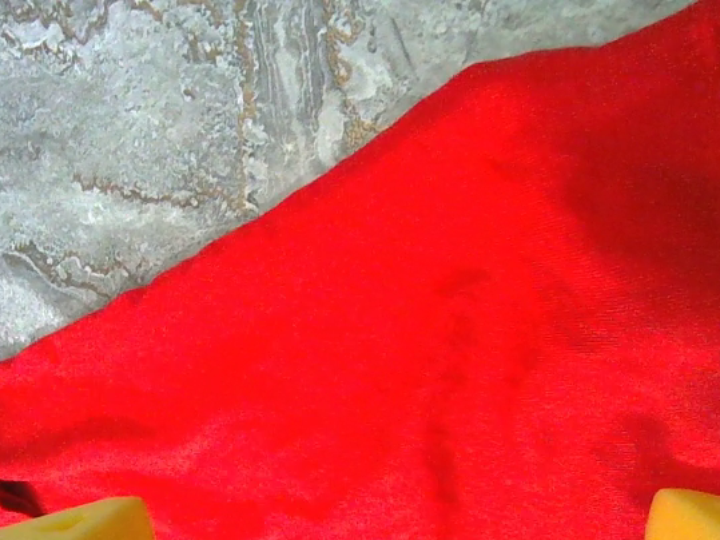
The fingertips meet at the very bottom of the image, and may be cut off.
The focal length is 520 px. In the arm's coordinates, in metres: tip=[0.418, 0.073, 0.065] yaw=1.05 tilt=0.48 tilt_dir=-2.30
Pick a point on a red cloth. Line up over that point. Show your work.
Red cloth: pixel (402, 413)
Spot straight below the gripper: (481, 405)
Error right in the image ≈ -0.023 m
Error up in the image ≈ -0.008 m
Image right, in the arm's axes = (cos(yaw), sin(yaw)) = (cos(1.05), sin(1.05)) = (0.498, 0.867)
Image up, in the arm's axes = (-sin(yaw), cos(yaw)) = (-0.867, 0.498)
Move = error right × image right + error up × image up = -0.023 × (0.498, 0.867) + (-0.008) × (-0.867, 0.498) = (-0.005, -0.024) m
Goal = tip + move = (0.418, 0.073) + (-0.005, -0.024) = (0.413, 0.049) m
Length of the move = √((-0.005)² + (-0.024)²) = 0.025 m
Already lined up (within 0.02 m)? 0.025 ≥ 0.02, so no
